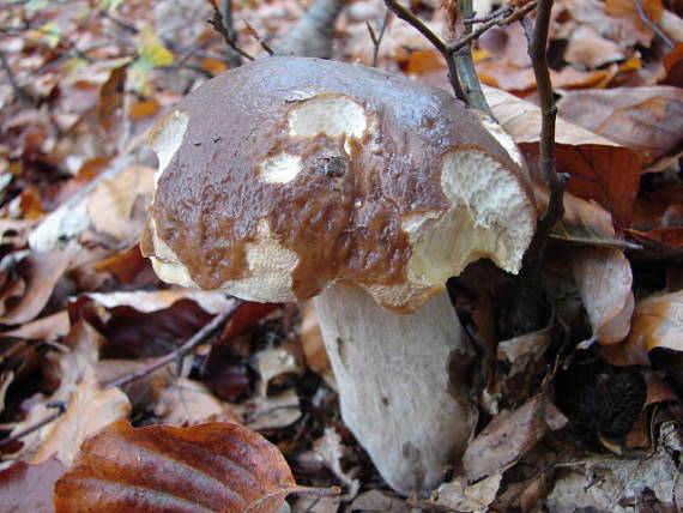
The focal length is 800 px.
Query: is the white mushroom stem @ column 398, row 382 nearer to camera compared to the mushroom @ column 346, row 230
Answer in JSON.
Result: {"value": false}
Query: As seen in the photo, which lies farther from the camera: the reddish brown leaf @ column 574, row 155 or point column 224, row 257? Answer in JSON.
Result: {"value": "reddish brown leaf @ column 574, row 155"}
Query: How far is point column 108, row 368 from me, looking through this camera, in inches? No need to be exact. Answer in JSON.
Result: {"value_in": 11}
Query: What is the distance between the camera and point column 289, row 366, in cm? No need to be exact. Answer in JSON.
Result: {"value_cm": 28}
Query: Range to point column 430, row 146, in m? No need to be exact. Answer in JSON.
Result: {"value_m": 0.19}
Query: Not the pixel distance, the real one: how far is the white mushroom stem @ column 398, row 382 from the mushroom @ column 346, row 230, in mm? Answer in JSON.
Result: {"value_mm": 63}
